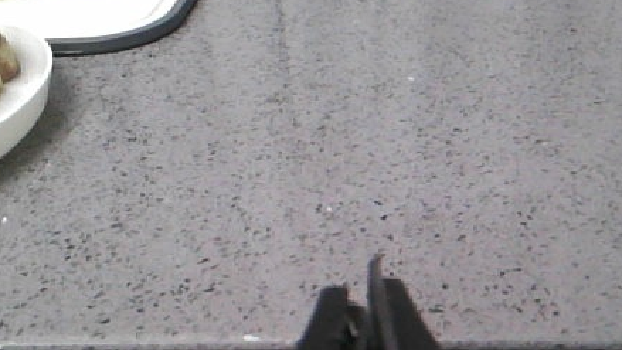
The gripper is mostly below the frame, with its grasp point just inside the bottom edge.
**is the plate near column 13, row 112 on the gripper's right side
Return a boolean.**
false

**How much further along its pointing direction must the tool tip go to reach the level of the plate near column 13, row 112?**
That'd be 0.160m.

